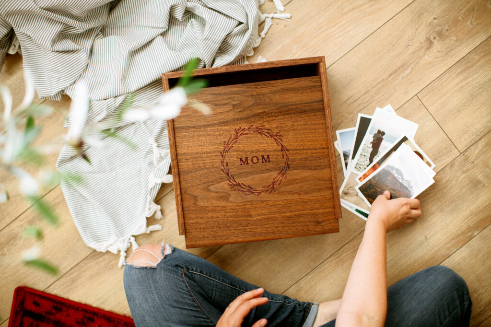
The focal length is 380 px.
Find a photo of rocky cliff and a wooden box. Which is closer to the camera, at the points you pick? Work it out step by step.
Photo of rocky cliff: pixel (388, 183), depth ~ 89.3 cm
Wooden box: pixel (255, 155), depth ~ 78.4 cm
Depths: 78.4 < 89.3
Closer: wooden box
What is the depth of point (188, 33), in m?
0.890
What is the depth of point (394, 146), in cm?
90.1
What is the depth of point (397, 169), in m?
0.890
